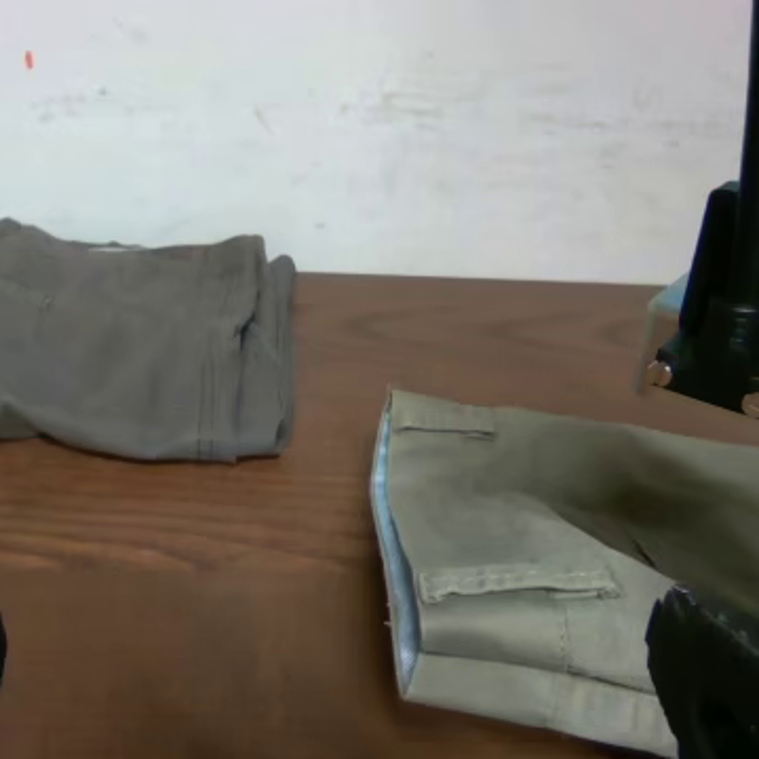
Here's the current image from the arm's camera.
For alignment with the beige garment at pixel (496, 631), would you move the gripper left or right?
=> Right.
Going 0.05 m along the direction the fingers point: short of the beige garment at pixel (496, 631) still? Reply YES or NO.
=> YES.
